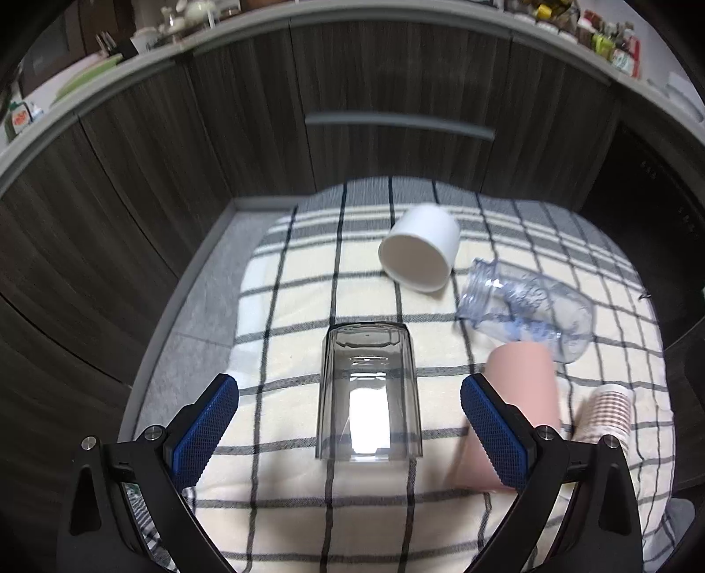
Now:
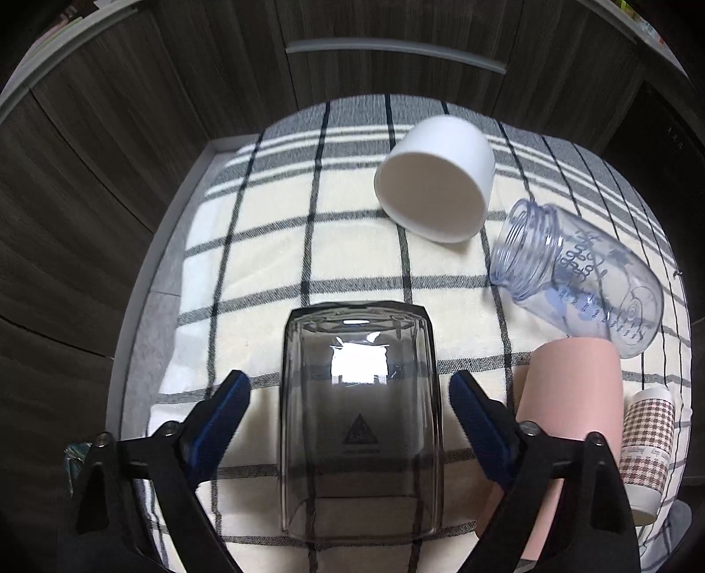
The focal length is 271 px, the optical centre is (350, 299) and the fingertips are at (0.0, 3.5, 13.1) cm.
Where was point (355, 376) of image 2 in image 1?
[365, 376]
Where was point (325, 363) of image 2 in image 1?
[347, 368]
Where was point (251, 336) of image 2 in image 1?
[294, 351]
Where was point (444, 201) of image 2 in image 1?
[423, 264]
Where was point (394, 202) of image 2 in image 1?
[391, 266]
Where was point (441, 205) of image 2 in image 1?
[422, 267]
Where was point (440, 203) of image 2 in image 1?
[421, 266]
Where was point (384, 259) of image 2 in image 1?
[385, 303]
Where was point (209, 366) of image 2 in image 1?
[261, 371]
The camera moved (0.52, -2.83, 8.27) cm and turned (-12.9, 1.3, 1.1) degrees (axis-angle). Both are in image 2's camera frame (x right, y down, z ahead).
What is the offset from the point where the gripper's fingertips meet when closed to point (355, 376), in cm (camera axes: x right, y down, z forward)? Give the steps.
In image 1: (365, 376)
Lens distortion: small
Without the rotation = (365, 376) rotated by (12.9, -1.3, -1.1) degrees = (359, 313)
Shift in y = 313 - 376 = -63 px
Pixels from centre = 313 - 299 = 14 px
Depth = (focal length · move down - pixels from centre · move ahead) / shift = (271 · (-2.83) - 14 · 8.27) / (-63) = (-766.93 - 115.78) / (-63) = -882.71 / (-63) = 14.0 cm
Right of the camera = (x - centre x) · depth / focal length = (355 - 350) · 14.0 / 271 = 0.3 cm
Down from the camera = (y - centre y) · depth / focal length = (376 - 299) · 14.0 / 271 = 4.0 cm
Offset = (right, down, depth) - fingertips = (0.3, 4.0, 14.0) - (0.0, 3.5, 13.1) = (0.3, 0.5, 0.9) cm
Between the fingers? maybe
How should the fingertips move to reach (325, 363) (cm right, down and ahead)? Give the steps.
In image 1: (347, 368)
Lens distortion: small
Without the rotation = (347, 368) rotated by (12.9, -1.3, -1.1) degrees = (342, 306)
Shift in y = 306 - 363 = -57 px
Pixels from centre = 306 - 299 = 7 px
Depth = (focal length · move down - pixels from centre · move ahead) / shift = (271 · (-2.83) - 7 · 8.27) / (-57) = (-766.93 - 57.89) / (-57) = -824.82 / (-57) = 14.5 cm
Right of the camera = (x - centre x) · depth / focal length = (325 - 350) · 14.5 / 271 = -1.3 cm
Down from the camera = (y - centre y) · depth / focal length = (363 - 299) · 14.5 / 271 = 3.4 cm
Offset = (right, down, depth) - fingertips = (-1.3, 3.4, 14.5) - (0.0, 3.5, 13.1) = (-1.3, -0.1, 1.4) cm
Between the fingers? maybe
